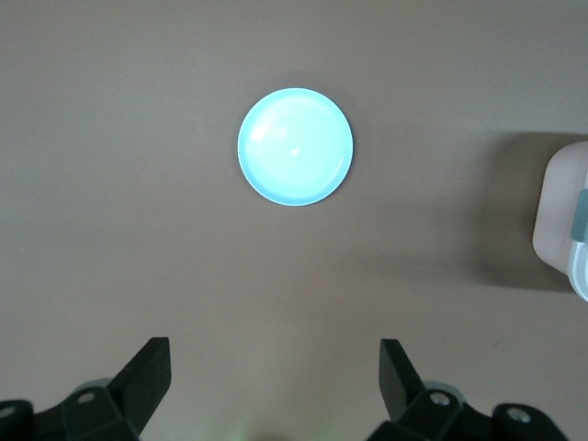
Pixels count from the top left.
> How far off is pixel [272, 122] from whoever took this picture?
Around 0.583 metres.
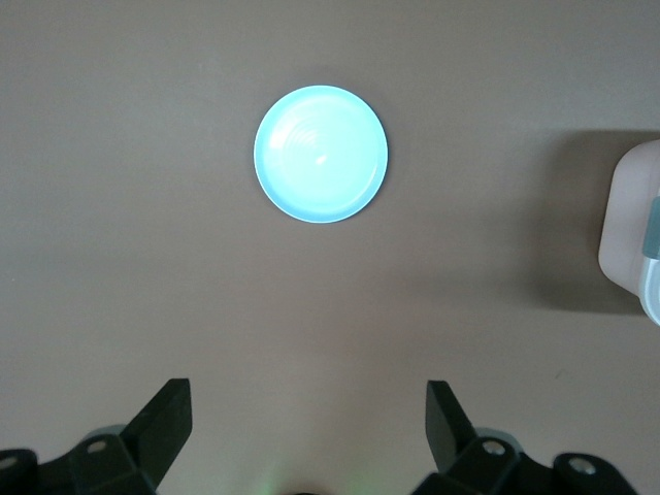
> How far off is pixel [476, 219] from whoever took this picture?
Around 0.573 metres.
